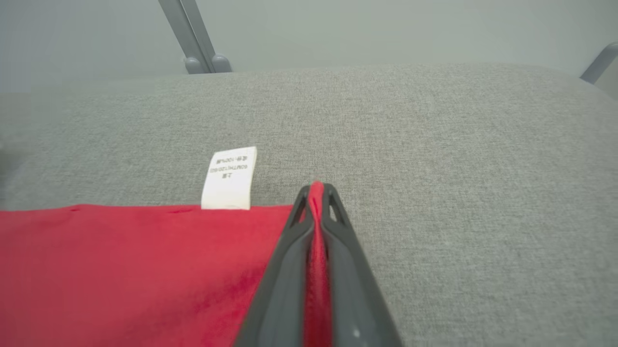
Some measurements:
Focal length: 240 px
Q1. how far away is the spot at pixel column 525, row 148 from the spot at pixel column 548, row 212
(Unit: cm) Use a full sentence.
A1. The spot at pixel column 548, row 212 and the spot at pixel column 525, row 148 sit about 5.4 centimeters from each other.

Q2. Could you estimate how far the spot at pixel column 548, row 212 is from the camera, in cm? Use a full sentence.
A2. Looking through the camera, the spot at pixel column 548, row 212 is about 13.8 centimeters away.

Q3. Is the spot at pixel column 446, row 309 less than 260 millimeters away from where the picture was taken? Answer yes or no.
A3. Yes

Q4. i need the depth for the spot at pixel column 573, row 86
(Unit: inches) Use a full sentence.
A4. The spot at pixel column 573, row 86 lies at roughly 8.9 inches from the camera.

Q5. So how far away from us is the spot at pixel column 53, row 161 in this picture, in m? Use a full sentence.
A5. From the lens, the spot at pixel column 53, row 161 is about 0.184 meters away.

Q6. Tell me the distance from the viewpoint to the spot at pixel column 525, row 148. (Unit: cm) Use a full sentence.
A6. The distance between the lens and the spot at pixel column 525, row 148 is 16.9 centimeters.

